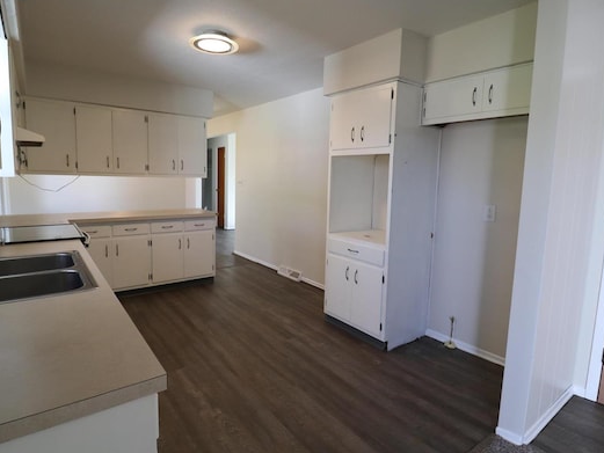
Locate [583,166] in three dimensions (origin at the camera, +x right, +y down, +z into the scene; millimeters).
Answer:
(1571, -340, 2139)

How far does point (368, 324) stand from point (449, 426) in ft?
3.42

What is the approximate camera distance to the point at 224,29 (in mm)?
2589

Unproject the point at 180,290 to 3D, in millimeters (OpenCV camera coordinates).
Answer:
(-1458, 757, 4224)

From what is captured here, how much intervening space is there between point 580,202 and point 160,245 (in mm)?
3750

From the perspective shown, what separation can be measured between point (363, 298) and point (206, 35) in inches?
94.9

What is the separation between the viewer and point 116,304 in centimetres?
134

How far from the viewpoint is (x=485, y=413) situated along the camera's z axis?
7.49 feet

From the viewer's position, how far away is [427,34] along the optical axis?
9.08ft

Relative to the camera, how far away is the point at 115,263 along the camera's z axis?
3774mm

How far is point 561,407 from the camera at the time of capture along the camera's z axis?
2396 millimetres

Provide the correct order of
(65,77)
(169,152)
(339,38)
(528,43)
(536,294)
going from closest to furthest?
(536,294) < (528,43) < (339,38) < (65,77) < (169,152)

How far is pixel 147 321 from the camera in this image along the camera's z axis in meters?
3.31

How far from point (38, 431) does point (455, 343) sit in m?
3.05

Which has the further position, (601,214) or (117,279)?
(117,279)

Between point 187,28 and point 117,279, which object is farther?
point 117,279

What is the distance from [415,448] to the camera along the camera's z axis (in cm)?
194

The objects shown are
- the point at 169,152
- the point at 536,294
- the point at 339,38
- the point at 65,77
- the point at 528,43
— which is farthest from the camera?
the point at 169,152

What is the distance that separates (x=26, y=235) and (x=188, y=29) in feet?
6.18

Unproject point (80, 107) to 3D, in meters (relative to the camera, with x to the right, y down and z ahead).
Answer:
(-2.41, -1.30, 3.73)

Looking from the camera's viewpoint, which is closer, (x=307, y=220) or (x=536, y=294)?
(x=536, y=294)

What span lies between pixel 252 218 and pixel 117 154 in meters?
2.28

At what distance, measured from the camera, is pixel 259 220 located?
18.3 feet
